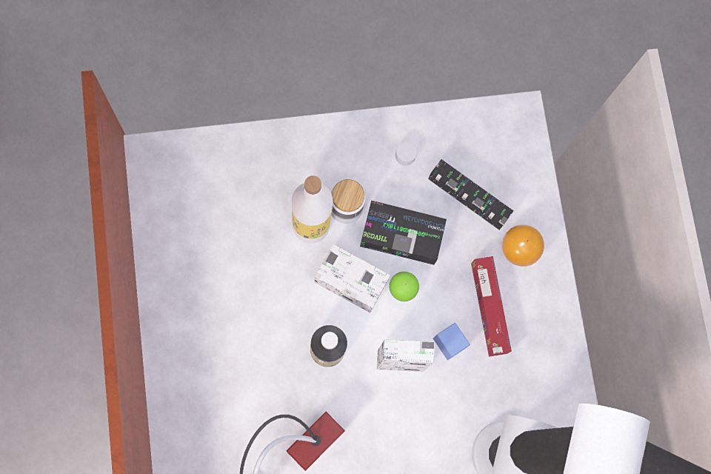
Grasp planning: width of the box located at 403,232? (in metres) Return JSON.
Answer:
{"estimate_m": 0.09}
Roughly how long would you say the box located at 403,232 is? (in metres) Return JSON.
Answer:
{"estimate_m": 0.15}
